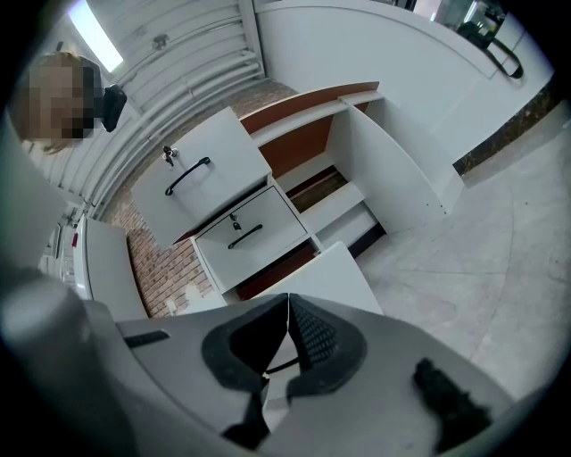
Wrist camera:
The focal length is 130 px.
Question: Distance of point (355, 241) from the lens?
Options: 0.855 m | 0.276 m | 0.485 m | 0.157 m
Answer: 0.855 m

Question: For point (272, 258) and point (372, 149), which is farther from the camera?
Options: point (272, 258) | point (372, 149)
Answer: point (372, 149)

Question: Is point (304, 200) farther from the camera than point (373, 264), or is it the other way around?
Options: point (304, 200) | point (373, 264)
Answer: point (304, 200)

Question: Need to know the nearer one: point (185, 138) or point (325, 136).
Options: point (325, 136) | point (185, 138)
Answer: point (185, 138)

Question: Let me check the distance from point (355, 241) to point (372, 149).
Options: 0.324 m | 0.574 m | 0.183 m
Answer: 0.574 m

Question: how far away is point (304, 200) from point (325, 136)
Options: 0.460 m | 0.741 m | 1.192 m | 0.286 m
Answer: 0.460 m

Question: What's the length of the vector from point (185, 138) to point (373, 264)?
Options: 0.805 m | 0.399 m | 0.197 m
Answer: 0.805 m

